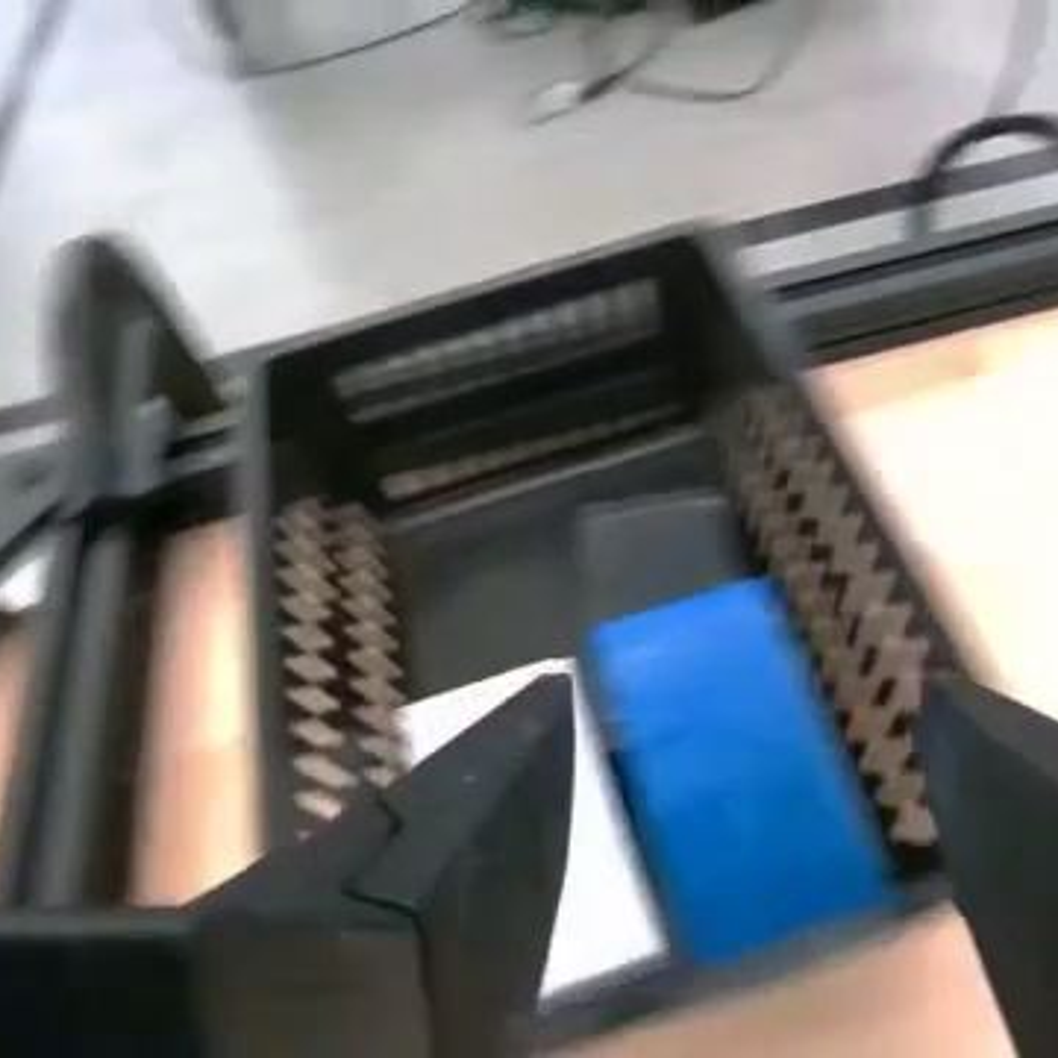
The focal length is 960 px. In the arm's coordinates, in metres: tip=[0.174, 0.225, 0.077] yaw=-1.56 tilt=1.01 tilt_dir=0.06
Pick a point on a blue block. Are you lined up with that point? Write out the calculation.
Blue block: at (721, 765)
Spot straight below the gripper: (744, 854)
Offset right in the image ≈ -0.003 m
Offset up in the image ≈ 0.015 m
Image right, in the arm's axes = (cos(yaw), sin(yaw)) = (cos(-1.56), sin(-1.56)) = (0.011, -1.000)
Image up, in the arm's axes = (-sin(yaw), cos(yaw)) = (1.000, 0.011)
Move = offset right × image right + offset up × image up = -0.003 × (0.011, -1.000) + 0.015 × (1.000, 0.011) = (0.015, 0.003) m
Goal = tip + move = (0.174, 0.225) + (0.015, 0.003) = (0.189, 0.228) m
Length of the move = √(0.015² + 0.003²) = 0.015 m
Lined up (within 0.02 m)? 0.015 < 0.02, so yes
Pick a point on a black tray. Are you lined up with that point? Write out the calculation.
Black tray: at (501, 324)
Spot straight below the gripper: (744, 854)
Offset right in the image ≈ -0.051 m
Offset up in the image ≈ 0.127 m
Image right, in the arm's axes = (cos(yaw), sin(yaw)) = (cos(-1.56), sin(-1.56)) = (0.011, -1.000)
Image up, in the arm's axes = (-sin(yaw), cos(yaw)) = (1.000, 0.011)
Move = offset right × image right + offset up × image up = -0.051 × (0.011, -1.000) + 0.127 × (1.000, 0.011) = (0.126, 0.052) m
Goal = tip + move = (0.174, 0.225) + (0.126, 0.052) = (0.300, 0.277) m
Length of the move = √(0.126² + 0.052²) = 0.136 m
Lined up (within 0.02 m)? 0.136 ≥ 0.02, so no
